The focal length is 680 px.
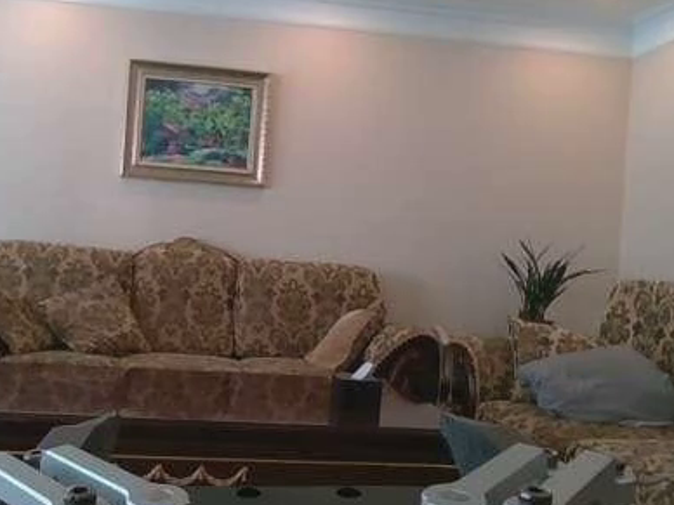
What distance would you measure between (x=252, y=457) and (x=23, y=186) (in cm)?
254.3

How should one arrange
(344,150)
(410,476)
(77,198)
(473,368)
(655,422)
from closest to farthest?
1. (410,476)
2. (655,422)
3. (473,368)
4. (77,198)
5. (344,150)

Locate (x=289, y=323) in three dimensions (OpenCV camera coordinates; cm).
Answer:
(-25.2, 37.3, 355.8)

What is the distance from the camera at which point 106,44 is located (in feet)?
12.152

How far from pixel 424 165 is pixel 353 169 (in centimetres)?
42.9

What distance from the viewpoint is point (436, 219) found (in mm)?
4137

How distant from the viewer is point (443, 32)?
13.640ft

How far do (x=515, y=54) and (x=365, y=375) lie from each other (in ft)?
9.422

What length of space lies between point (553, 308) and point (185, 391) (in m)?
2.818

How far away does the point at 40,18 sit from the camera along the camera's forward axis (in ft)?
11.882

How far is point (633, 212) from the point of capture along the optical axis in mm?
4329

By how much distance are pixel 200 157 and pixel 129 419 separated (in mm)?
2377

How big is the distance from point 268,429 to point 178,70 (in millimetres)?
2616

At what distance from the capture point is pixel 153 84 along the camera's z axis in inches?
147.86

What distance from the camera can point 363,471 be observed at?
1.836 metres

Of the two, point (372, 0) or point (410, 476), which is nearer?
point (410, 476)

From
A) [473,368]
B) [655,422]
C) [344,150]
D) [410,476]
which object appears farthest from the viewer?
[344,150]

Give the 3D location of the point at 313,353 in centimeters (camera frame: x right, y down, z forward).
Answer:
(-12.3, 51.7, 349.8)

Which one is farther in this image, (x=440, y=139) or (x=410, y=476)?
(x=440, y=139)

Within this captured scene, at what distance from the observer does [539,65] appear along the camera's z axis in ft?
14.101

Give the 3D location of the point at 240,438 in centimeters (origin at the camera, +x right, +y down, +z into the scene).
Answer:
(-25.0, 48.3, 174.2)

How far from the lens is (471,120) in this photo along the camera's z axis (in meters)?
4.192

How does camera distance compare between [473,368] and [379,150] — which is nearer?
[473,368]
